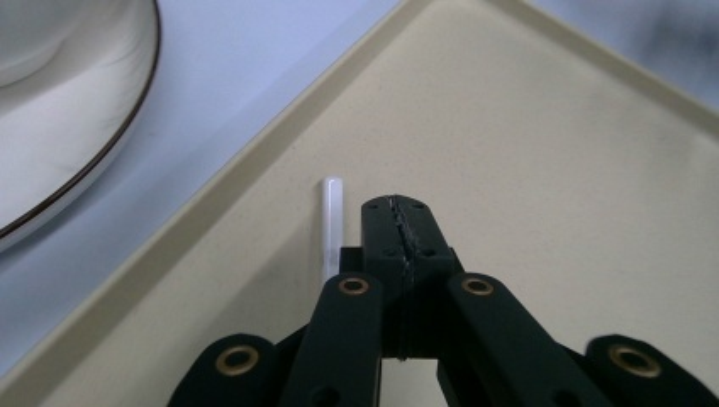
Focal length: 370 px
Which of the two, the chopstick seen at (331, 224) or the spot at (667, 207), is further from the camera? spot at (667, 207)
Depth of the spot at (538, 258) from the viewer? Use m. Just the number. 0.153
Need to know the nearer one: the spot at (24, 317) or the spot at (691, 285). spot at (24, 317)
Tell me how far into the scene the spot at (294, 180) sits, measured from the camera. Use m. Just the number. 0.146
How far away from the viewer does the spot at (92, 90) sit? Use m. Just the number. 0.136
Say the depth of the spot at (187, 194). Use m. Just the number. 0.137
